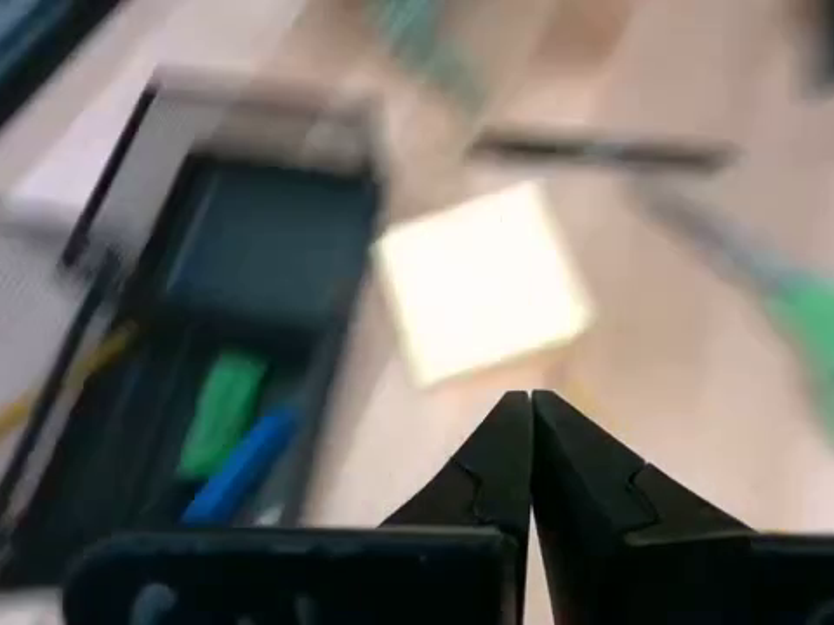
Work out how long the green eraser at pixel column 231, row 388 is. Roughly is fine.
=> ~5 cm.
